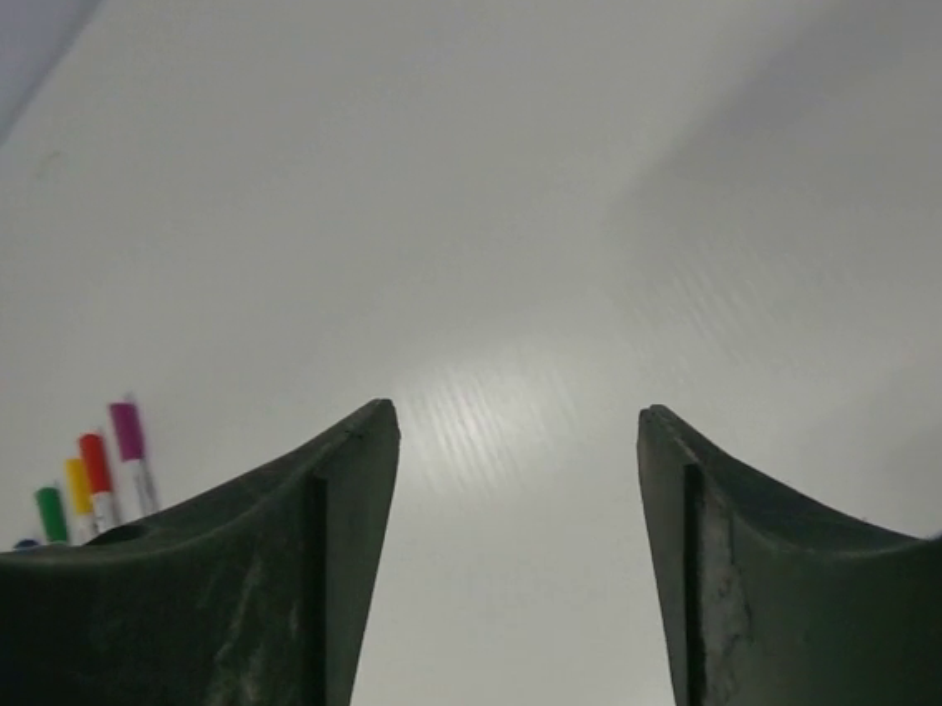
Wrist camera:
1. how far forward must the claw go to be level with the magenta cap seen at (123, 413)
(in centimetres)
14.3
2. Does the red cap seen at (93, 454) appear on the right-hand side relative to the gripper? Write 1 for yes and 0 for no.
0
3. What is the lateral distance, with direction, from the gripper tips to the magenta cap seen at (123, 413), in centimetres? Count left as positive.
26.8
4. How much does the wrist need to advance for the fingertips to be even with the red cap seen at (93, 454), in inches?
5.1
